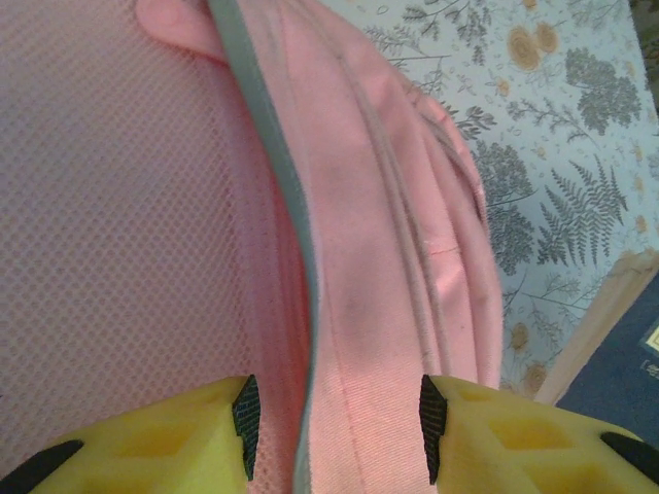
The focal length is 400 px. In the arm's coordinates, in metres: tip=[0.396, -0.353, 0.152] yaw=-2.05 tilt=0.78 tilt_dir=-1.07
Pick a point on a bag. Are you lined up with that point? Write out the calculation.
Bag: at (172, 267)
Where the gripper would land if lowered vertically: (312, 384)
Error right in the image ~ -0.036 m
Error up in the image ~ 0.031 m
Image right, in the arm's axes = (cos(yaw), sin(yaw)) = (cos(-2.05), sin(-2.05)) = (-0.461, -0.887)
Image up, in the arm's axes = (-sin(yaw), cos(yaw)) = (0.887, -0.461)
Move = error right * image right + error up * image up = -0.036 * (-0.461, -0.887) + 0.031 * (0.887, -0.461) = (0.044, 0.018) m
Goal = tip + move = (0.396, -0.353) + (0.044, 0.018) = (0.440, -0.335) m
Length of the move = sqrt(0.044**2 + 0.018**2) = 0.048 m
Lined up (within 0.02 m)? 0.048 >= 0.02, so no
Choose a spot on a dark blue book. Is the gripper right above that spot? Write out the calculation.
Dark blue book: at (614, 390)
Where the gripper would land if lowered vertically: (312, 384)
Error right in the image ~ 0.157 m
Error up in the image ~ -0.019 m
Image right, in the arm's axes = (cos(yaw), sin(yaw)) = (cos(-2.05), sin(-2.05)) = (-0.461, -0.887)
Image up, in the arm's axes = (-sin(yaw), cos(yaw)) = (0.887, -0.461)
Move = error right * image right + error up * image up = 0.157 * (-0.461, -0.887) + (-0.019) * (0.887, -0.461) = (-0.089, -0.131) m
Goal = tip + move = (0.396, -0.353) + (-0.089, -0.131) = (0.307, -0.484) m
Length of the move = sqrt((-0.089)**2 + (-0.131)**2) = 0.158 m
Lined up (within 0.02 m)? 0.158 >= 0.02, so no
